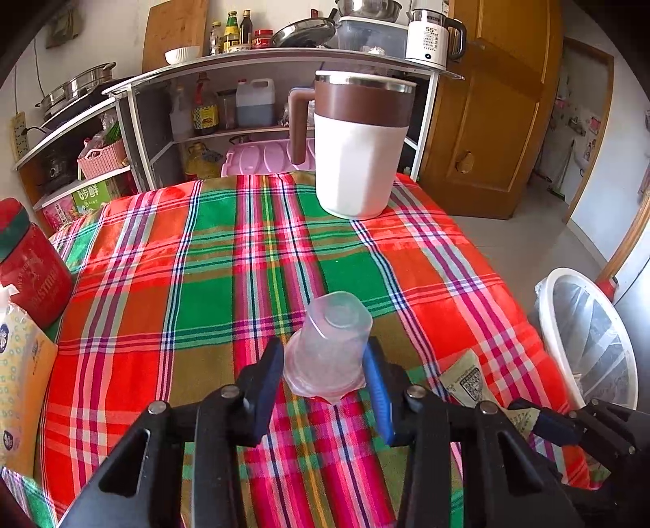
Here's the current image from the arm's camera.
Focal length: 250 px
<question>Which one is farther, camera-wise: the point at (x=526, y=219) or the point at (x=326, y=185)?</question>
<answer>Comparing how far the point at (x=526, y=219) and the point at (x=326, y=185) are from the camera, the farther is the point at (x=526, y=219).</answer>
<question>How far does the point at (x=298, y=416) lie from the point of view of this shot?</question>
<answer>The z-distance from the camera to the point at (x=298, y=416) is 115 mm.</answer>
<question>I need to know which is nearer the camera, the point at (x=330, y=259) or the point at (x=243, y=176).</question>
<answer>Between the point at (x=330, y=259) and the point at (x=243, y=176), the one that comes first in depth is the point at (x=330, y=259).</answer>
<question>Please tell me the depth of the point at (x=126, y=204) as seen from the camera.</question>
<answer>The point at (x=126, y=204) has a depth from the camera of 224 mm.</answer>
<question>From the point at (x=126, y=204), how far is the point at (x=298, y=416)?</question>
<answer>The distance from the point at (x=126, y=204) to the point at (x=298, y=416) is 296 mm.</answer>
